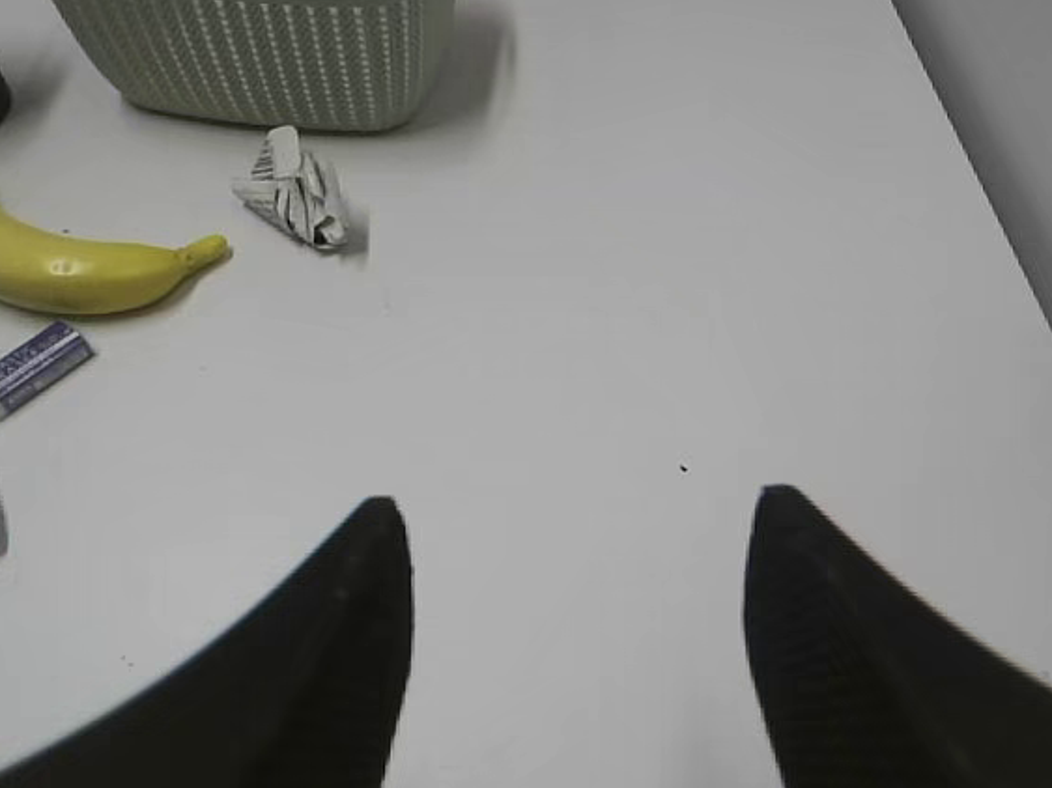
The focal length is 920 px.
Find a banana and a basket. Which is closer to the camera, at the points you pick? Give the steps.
Banana: pixel (42, 271), depth ~ 39.9 cm
Basket: pixel (320, 43), depth ~ 44.9 cm
Comparison: 39.9 < 44.9
Closer to the camera: banana
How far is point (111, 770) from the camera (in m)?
0.064
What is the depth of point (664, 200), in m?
0.482
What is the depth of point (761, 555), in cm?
11.2
